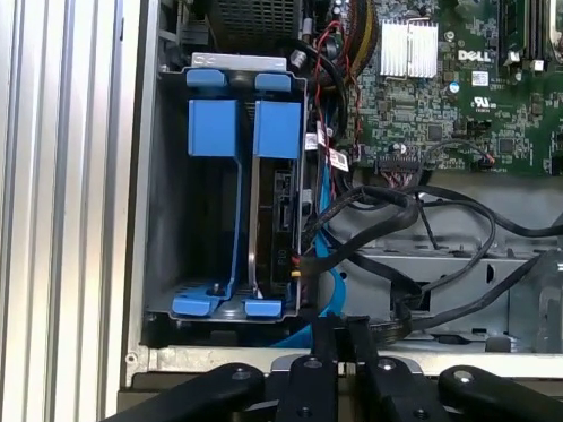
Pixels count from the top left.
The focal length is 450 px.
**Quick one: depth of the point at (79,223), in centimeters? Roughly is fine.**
Its depth is about 36 centimetres.

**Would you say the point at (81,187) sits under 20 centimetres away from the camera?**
no

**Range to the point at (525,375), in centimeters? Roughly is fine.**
I'd estimate 19 centimetres.

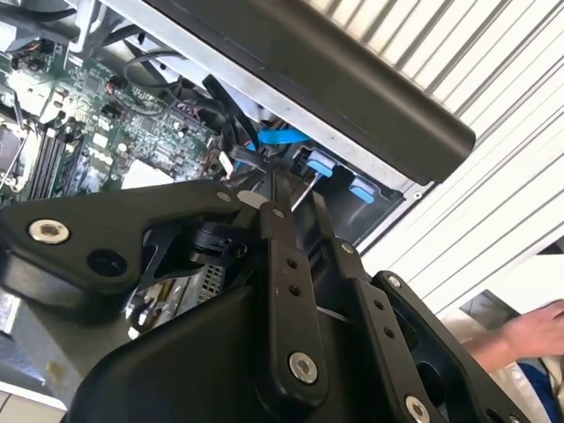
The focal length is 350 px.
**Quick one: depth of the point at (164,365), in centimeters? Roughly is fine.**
Its depth is about 6 centimetres.

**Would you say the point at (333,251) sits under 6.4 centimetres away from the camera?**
no

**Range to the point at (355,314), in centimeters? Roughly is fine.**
I'd estimate 9 centimetres.

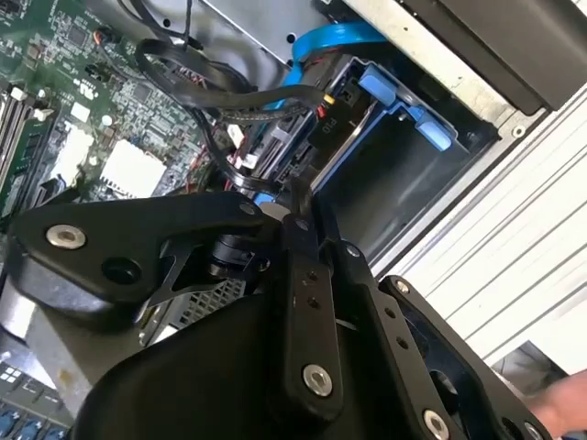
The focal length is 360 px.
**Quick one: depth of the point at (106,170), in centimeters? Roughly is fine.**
Its depth is about 32 centimetres.

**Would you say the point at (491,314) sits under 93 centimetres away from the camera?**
yes

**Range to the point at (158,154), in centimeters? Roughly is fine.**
I'd estimate 31 centimetres.

